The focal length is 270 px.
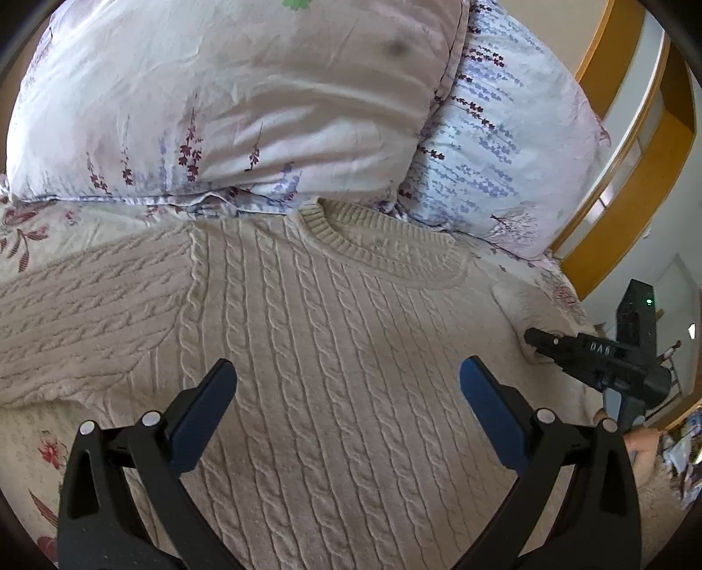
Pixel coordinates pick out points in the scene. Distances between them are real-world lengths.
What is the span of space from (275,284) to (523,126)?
38.2cm

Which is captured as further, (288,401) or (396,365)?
(396,365)

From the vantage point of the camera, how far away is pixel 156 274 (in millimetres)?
159

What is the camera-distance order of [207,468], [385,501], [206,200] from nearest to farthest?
[207,468] → [385,501] → [206,200]

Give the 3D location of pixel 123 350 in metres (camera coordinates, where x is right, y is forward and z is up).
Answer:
(-0.134, 0.115, -0.039)

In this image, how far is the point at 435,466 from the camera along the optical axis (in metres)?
0.144

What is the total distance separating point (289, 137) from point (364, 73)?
93mm

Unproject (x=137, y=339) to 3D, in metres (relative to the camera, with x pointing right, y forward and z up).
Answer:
(-0.129, 0.124, -0.032)

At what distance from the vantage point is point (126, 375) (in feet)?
0.335

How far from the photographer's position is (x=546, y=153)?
0.295m

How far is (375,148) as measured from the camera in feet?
0.797

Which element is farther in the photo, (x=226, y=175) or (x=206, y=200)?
(x=206, y=200)

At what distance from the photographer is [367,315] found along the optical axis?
8.38 inches

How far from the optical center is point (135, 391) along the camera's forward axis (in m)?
0.099

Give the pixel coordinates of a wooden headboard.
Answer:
[623, 176]

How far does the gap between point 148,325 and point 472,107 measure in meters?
0.404

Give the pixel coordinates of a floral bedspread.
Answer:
(40, 447)

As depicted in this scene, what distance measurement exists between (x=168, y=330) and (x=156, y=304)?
24 mm

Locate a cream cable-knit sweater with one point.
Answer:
(342, 333)

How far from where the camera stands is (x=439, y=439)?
0.159 metres
